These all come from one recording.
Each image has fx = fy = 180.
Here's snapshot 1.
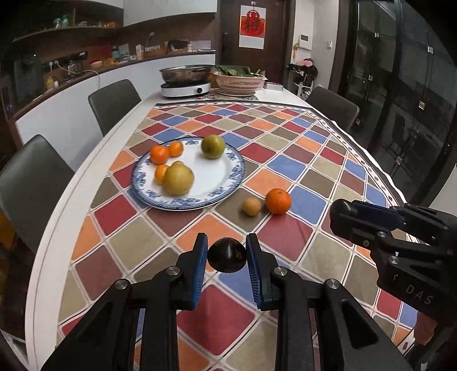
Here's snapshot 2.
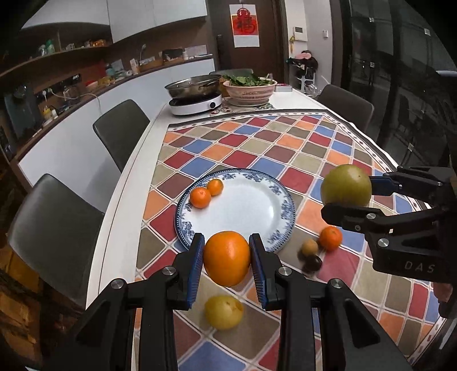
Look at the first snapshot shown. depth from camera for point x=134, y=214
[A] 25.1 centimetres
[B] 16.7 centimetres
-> A
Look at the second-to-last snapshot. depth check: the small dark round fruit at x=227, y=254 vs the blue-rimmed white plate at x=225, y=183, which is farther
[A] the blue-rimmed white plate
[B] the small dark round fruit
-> A
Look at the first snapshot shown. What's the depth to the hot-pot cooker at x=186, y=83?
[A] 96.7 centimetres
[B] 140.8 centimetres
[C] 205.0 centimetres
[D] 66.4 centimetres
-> D
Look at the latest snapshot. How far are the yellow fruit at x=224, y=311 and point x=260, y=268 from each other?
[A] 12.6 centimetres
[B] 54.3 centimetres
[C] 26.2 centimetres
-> A
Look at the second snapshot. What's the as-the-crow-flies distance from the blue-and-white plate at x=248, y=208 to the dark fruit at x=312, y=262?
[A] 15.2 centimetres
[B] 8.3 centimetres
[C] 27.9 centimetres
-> A
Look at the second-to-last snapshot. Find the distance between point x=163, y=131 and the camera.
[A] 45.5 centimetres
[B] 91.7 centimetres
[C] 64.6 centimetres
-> A
